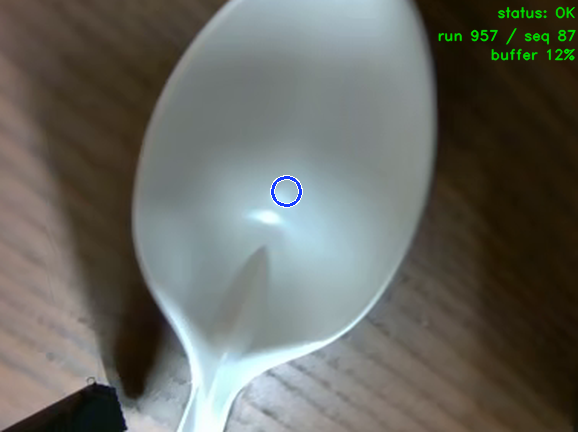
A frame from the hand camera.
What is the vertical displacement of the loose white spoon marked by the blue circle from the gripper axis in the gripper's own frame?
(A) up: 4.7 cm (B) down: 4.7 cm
A

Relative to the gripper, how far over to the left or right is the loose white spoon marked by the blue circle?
Left: 0.7 cm.

